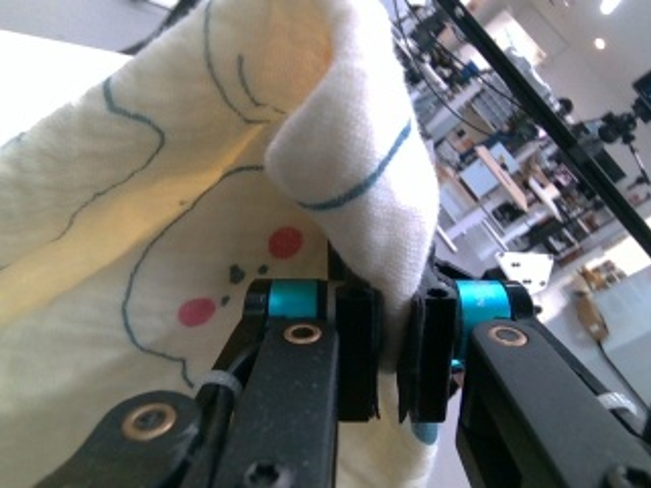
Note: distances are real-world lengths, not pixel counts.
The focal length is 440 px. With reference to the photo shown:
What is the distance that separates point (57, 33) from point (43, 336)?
5.771ft

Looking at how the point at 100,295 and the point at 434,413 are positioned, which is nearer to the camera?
the point at 434,413

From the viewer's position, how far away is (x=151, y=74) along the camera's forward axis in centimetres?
9.8

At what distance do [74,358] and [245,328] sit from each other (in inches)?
2.84

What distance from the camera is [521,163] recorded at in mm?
4121

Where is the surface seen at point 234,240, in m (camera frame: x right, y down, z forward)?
(-0.023, -0.001, 0.115)

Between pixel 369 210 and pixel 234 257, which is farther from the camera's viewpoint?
pixel 234 257

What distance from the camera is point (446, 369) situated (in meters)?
0.08

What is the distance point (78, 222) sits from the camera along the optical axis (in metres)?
0.11

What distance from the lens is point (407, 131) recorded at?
0.262 feet

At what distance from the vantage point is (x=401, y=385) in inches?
3.49

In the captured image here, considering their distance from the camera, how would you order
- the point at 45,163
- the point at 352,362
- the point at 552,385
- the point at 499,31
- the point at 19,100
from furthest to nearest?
the point at 499,31 > the point at 19,100 > the point at 45,163 > the point at 352,362 > the point at 552,385

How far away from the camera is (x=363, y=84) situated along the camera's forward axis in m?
0.07

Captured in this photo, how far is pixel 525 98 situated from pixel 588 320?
4452 millimetres

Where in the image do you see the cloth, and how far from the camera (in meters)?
[208,234], 0.116 meters

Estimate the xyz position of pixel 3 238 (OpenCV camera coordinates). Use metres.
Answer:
(-0.082, -0.001, 0.112)

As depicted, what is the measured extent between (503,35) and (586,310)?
3.05 m

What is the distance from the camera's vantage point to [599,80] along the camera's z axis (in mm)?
4297
